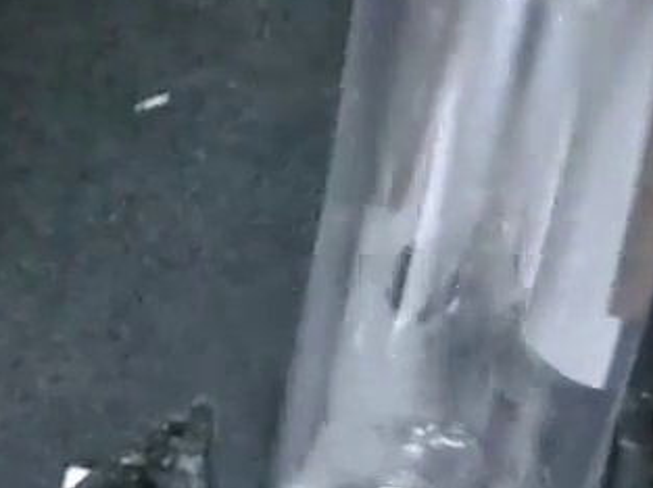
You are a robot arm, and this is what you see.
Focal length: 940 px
What depth would a depth sensor at the camera report for the spot at x=90, y=270? Report lengths in cm. Leave out the unit.
13.3
What depth would a depth sensor at the camera report for the spot at x=97, y=136? Report lengths in cm. Leave out the unit.
12.9
What depth would a depth sensor at the camera report for the spot at x=40, y=245? Report lengths in cm. Leave out the unit.
13.2
What depth would a depth sensor at the camera report for the spot at x=15, y=213? Report lengths in cm. Leave out the unit.
13.1
